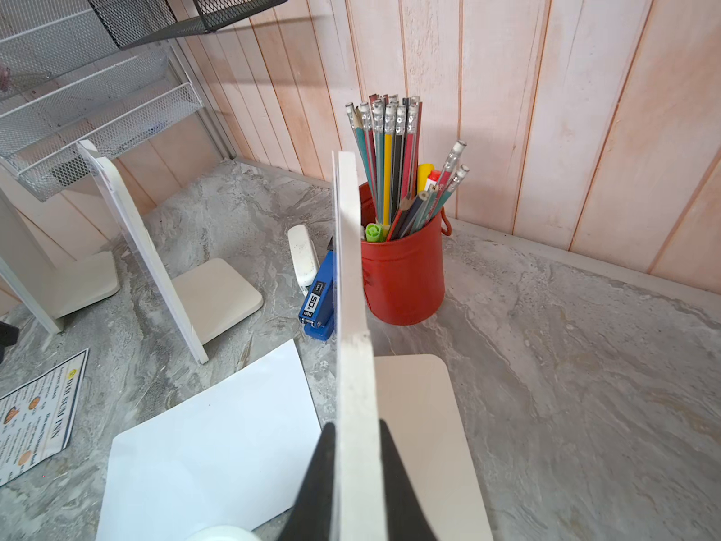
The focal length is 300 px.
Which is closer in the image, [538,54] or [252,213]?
[538,54]

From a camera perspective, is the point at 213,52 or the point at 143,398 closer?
the point at 143,398

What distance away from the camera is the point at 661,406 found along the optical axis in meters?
0.229

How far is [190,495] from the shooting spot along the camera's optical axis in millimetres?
274

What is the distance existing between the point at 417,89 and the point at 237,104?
45.8cm

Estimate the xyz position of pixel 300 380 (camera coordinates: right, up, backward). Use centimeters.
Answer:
(-6.3, -10.7, -31.8)

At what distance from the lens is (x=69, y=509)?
0.294 metres

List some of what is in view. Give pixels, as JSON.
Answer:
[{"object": "white rounded plastic menu holder", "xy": [351, 271]}]

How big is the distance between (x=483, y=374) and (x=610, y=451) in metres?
0.094

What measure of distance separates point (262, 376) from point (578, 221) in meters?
0.381

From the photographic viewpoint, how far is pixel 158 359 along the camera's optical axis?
388mm

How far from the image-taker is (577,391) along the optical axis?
24.9 cm

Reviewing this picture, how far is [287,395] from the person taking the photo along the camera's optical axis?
0.311m

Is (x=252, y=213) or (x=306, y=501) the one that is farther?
(x=252, y=213)

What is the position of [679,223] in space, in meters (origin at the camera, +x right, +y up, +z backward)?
(0.284, 0.039, -0.272)

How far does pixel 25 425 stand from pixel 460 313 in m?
0.543

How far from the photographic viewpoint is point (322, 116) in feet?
1.650

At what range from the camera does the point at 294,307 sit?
385mm
